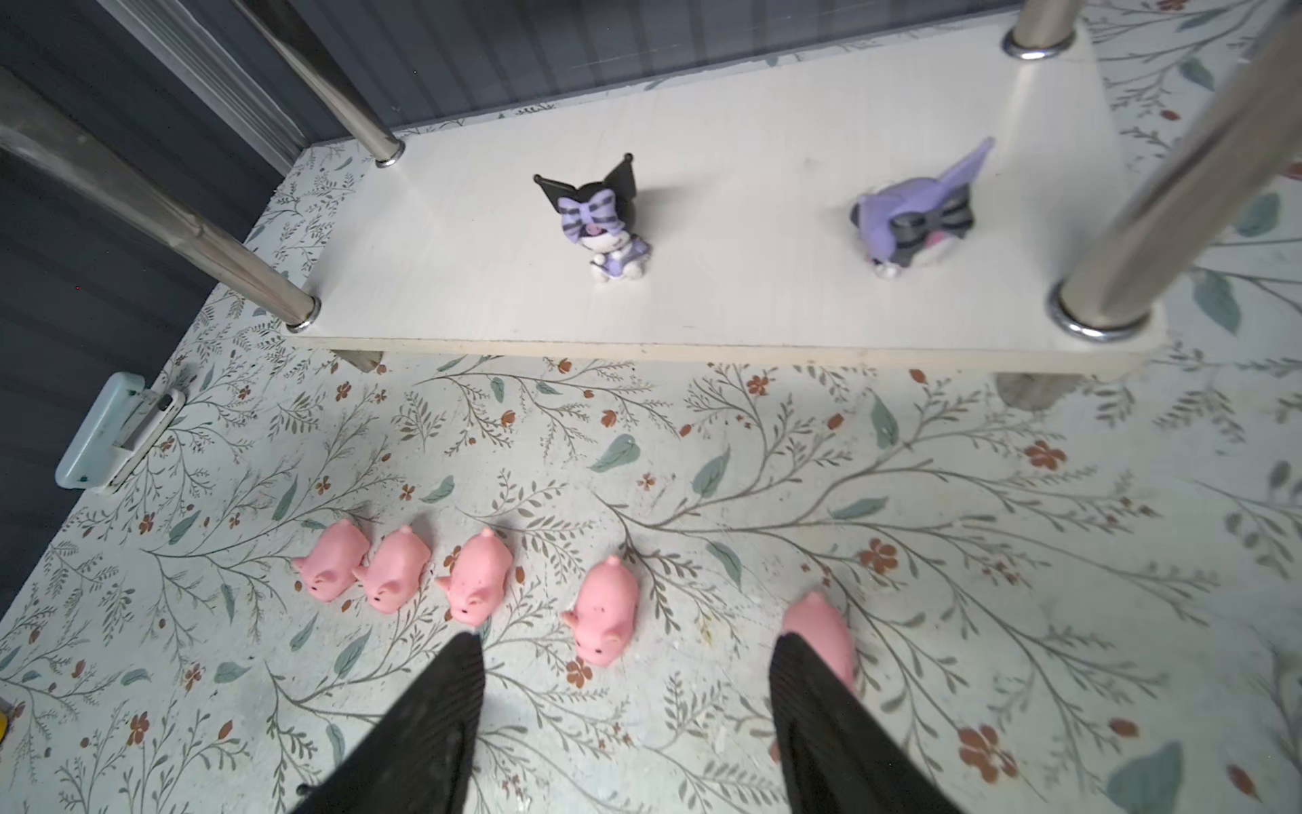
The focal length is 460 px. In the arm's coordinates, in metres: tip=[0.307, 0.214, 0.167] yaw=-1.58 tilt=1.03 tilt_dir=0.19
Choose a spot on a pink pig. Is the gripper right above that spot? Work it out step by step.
Pink pig: pixel (603, 614)
Where the gripper would land: (720, 669)
Gap right in the image ≈ -0.052 m
Gap up in the image ≈ 0.023 m
Image right, in the arm's axes = (cos(yaw), sin(yaw)) = (cos(-1.58), sin(-1.58)) = (-0.009, -1.000)
Image up, in the arm's axes = (-sin(yaw), cos(yaw)) = (1.000, -0.009)
Move = gap right × image right + gap up × image up = -0.052 × (-0.009, -1.000) + 0.023 × (1.000, -0.009) = (0.023, 0.052) m
Target = tip + move = (0.307, 0.214) + (0.023, 0.052) = (0.330, 0.266) m
Length of the move = √(0.023² + 0.052²) = 0.057 m
Lined up (within 0.02 m)? 0.057 ≥ 0.02, so no
